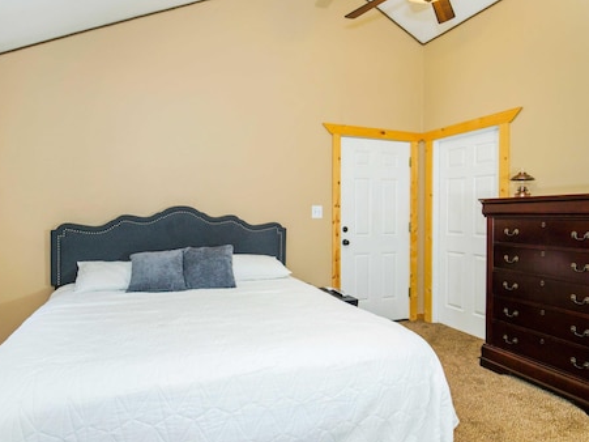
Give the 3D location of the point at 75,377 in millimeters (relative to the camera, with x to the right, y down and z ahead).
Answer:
(-723, 512, 1221)

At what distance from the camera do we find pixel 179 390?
1275 millimetres

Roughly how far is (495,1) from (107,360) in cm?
390

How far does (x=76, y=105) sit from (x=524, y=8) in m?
3.61

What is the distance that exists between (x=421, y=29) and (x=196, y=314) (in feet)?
11.8

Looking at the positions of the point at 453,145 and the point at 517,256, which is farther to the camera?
the point at 453,145

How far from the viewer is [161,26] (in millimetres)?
3080

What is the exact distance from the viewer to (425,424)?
63.9 inches

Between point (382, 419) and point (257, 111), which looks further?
point (257, 111)

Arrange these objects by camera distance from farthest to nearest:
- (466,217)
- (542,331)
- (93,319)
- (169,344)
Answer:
(466,217) → (542,331) → (93,319) → (169,344)

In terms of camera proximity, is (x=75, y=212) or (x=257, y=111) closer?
(x=75, y=212)

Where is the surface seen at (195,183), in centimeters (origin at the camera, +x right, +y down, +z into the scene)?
(-85, -32, 318)

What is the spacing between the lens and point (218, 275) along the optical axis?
8.64 feet

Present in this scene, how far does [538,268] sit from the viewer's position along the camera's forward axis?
261 cm

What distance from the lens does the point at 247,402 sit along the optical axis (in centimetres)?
134

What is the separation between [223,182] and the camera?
3.28 metres

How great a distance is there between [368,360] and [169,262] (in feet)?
5.19

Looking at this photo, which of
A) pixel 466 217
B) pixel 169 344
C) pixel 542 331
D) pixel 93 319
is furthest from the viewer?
pixel 466 217

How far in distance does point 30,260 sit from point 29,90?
1280mm

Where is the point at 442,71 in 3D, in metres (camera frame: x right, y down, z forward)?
(1.46, -1.50, 3.90)

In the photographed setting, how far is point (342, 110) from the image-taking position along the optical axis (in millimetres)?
3739

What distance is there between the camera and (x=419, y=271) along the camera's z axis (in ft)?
13.5

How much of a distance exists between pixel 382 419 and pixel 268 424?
48 centimetres
